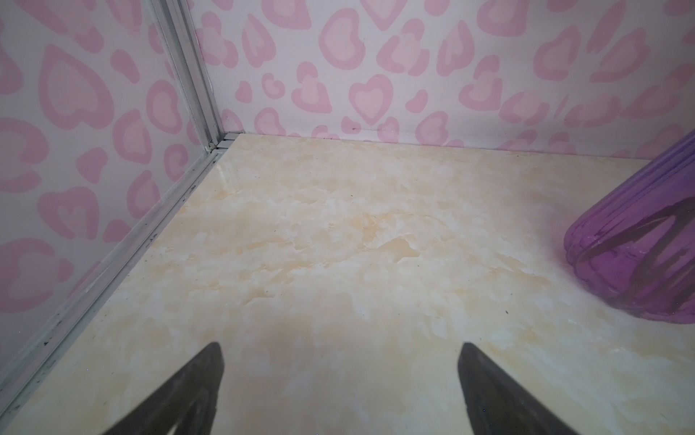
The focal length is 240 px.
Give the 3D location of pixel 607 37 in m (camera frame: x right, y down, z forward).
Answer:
(0.372, -0.230, 0.334)

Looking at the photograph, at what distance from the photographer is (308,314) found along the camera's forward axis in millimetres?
209

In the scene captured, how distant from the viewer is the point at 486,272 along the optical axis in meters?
0.241

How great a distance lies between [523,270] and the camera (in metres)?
0.242

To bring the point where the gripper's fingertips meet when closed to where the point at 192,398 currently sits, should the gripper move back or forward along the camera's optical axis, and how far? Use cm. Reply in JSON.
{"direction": "back", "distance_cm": 1.9}

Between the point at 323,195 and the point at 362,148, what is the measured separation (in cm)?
13.3

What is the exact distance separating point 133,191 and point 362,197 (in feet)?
1.017

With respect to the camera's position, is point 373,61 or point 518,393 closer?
point 518,393

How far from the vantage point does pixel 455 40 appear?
35.1 cm

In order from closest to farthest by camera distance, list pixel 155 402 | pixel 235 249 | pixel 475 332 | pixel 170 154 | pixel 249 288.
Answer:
pixel 155 402
pixel 475 332
pixel 249 288
pixel 235 249
pixel 170 154

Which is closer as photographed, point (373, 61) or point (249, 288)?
point (249, 288)

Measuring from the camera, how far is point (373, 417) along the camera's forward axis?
16.1 cm

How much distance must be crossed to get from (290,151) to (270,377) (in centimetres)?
30.6

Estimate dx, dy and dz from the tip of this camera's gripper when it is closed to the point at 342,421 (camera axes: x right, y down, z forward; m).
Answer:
(0.004, 0.075, 0.066)

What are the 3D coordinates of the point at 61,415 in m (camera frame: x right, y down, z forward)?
(-0.183, 0.123, 0.160)

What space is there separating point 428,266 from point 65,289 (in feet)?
1.258

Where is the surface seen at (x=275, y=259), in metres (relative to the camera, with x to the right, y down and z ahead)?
(-0.064, 0.040, 0.248)

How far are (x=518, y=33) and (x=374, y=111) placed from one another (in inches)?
8.62

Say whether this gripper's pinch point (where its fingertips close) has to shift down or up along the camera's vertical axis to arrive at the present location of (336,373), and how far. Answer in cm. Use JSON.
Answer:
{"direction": "down", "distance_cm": 5.7}

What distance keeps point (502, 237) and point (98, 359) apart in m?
0.384

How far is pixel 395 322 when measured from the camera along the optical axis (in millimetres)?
205

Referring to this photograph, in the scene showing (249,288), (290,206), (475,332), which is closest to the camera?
(475,332)

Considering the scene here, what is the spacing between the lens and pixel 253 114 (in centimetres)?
45.0

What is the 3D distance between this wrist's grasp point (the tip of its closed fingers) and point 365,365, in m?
0.105

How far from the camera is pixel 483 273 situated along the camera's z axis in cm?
23.9

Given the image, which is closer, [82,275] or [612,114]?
[82,275]

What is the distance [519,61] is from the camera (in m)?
0.360
